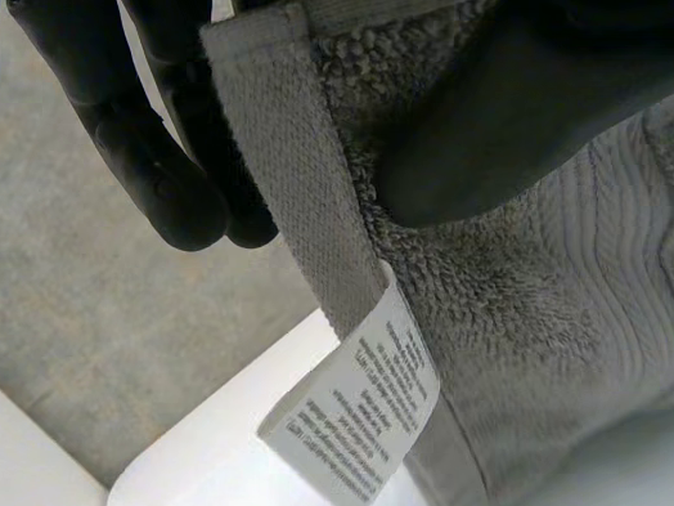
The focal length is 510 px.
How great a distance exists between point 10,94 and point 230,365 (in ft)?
1.353

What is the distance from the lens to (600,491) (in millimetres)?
255

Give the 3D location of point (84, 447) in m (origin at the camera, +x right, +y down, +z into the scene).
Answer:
(-0.317, 0.244, 0.625)

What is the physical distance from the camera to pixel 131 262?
61.9 centimetres

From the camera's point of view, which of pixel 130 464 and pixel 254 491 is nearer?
pixel 254 491

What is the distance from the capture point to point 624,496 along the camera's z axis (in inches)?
9.71

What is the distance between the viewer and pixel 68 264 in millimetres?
595

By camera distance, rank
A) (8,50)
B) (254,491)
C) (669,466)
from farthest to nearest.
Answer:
(8,50) > (254,491) > (669,466)

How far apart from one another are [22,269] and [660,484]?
627mm

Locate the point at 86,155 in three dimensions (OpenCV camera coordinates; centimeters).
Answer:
(-29.4, -11.5, 58.7)

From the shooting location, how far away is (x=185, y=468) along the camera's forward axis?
538 mm

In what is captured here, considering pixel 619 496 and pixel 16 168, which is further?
pixel 16 168

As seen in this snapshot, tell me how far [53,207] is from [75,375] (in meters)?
0.205

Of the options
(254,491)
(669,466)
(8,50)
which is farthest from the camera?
(8,50)

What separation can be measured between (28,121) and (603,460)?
2.055 feet

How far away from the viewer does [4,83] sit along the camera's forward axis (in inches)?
21.56

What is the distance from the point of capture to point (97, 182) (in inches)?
23.41

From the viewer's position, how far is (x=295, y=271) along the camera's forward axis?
688mm

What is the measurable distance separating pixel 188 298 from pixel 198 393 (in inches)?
5.10

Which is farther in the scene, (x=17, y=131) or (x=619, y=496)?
(x=17, y=131)

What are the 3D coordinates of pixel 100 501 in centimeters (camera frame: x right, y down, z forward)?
(-28.0, 29.4, 59.1)

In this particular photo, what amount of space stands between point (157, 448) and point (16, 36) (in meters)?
0.506

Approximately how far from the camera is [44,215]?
0.580 metres
